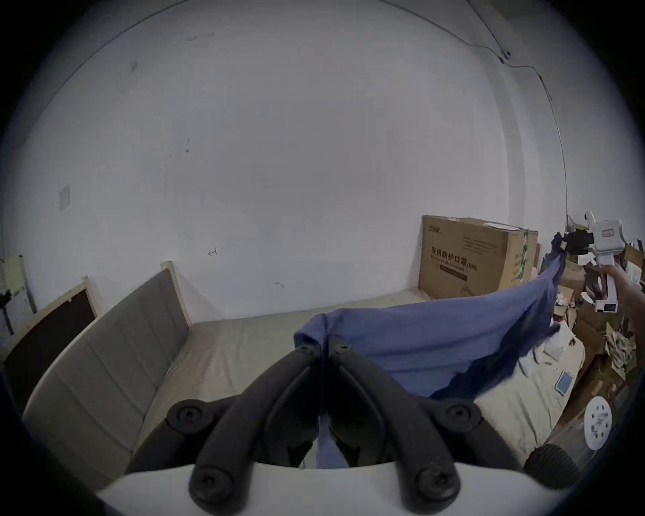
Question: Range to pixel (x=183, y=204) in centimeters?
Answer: 77.1

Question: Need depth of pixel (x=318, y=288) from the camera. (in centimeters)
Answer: 106.7

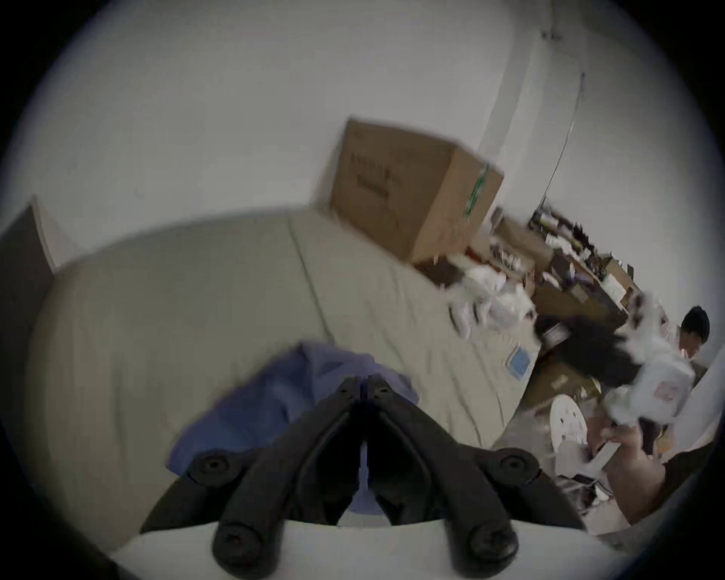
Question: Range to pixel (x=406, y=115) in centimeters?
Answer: 96.1

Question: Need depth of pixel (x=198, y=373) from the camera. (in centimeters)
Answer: 29.8

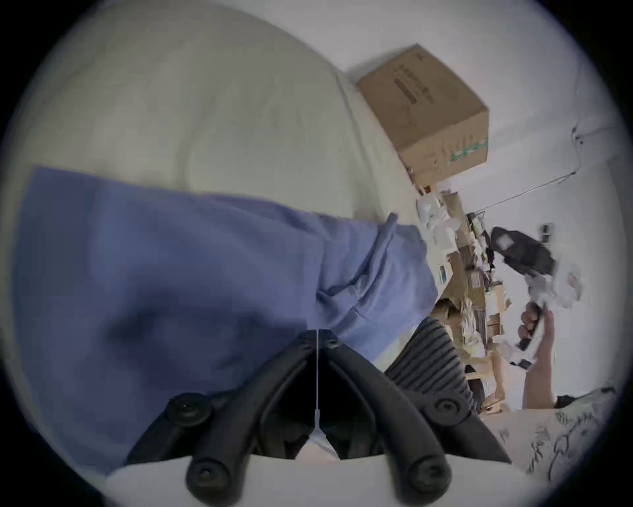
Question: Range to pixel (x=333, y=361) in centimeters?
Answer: 7.4

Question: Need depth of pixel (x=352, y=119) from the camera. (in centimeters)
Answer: 37.6

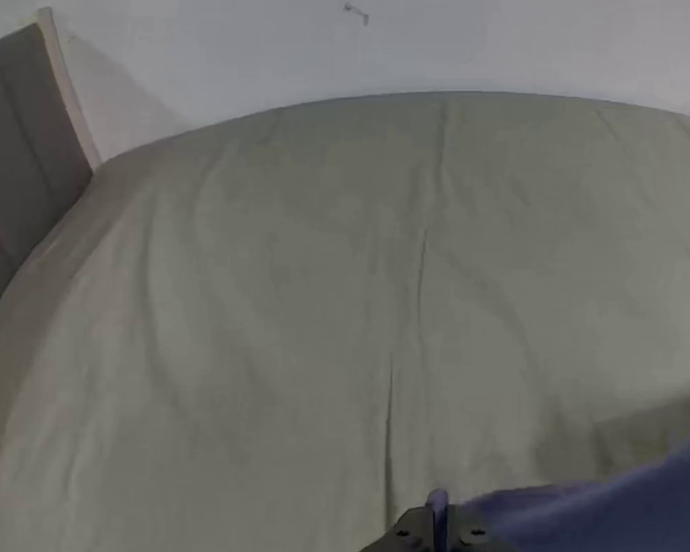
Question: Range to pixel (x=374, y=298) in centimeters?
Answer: 30.4

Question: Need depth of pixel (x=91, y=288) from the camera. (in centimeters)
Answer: 39.9

